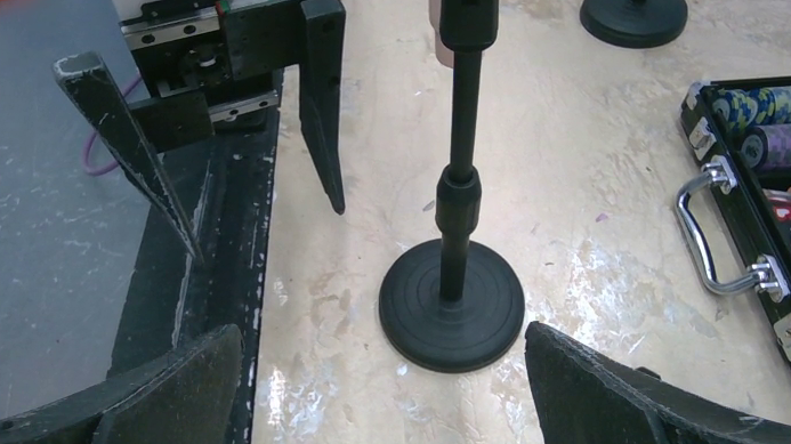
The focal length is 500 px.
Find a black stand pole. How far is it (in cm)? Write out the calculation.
Position in the image: (636, 22)
Endpoints: (581, 21), (685, 21)
Apparent size = 685 - 581 = 104 px
Physical size ~ 10.4 cm
Distance from the camera = focal length * physical size / apparent size = 500 * 10.4 / 104 = 50.0 cm
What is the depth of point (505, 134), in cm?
47.0
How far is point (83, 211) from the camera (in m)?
0.450
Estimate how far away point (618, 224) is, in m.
0.409
